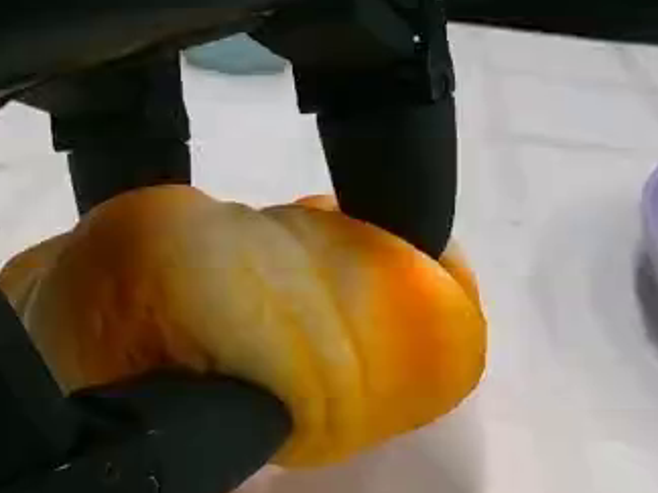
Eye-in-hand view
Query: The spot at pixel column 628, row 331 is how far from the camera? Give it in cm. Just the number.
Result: 25.2
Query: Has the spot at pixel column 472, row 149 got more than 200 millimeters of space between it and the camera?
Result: Yep.
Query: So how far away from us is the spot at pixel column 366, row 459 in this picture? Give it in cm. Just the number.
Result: 19.9
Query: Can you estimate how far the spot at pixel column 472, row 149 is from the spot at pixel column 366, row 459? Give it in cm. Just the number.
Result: 19.3
